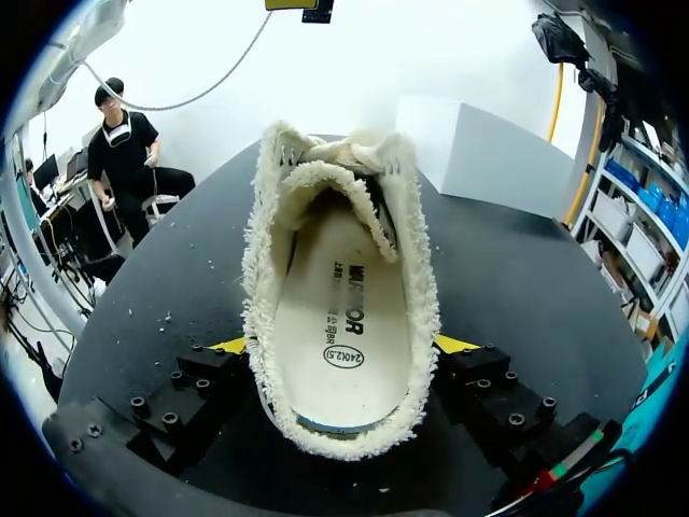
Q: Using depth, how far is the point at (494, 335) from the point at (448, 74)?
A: 1.446 m
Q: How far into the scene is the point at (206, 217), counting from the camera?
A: 0.218 m
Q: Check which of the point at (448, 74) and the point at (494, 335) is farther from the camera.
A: the point at (448, 74)
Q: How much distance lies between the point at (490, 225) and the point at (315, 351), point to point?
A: 0.269 m
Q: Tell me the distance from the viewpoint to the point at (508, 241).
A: 0.225 m
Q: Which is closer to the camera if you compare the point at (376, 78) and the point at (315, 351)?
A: the point at (315, 351)
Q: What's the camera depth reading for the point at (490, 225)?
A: 0.250 m
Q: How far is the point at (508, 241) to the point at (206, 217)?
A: 0.357 m
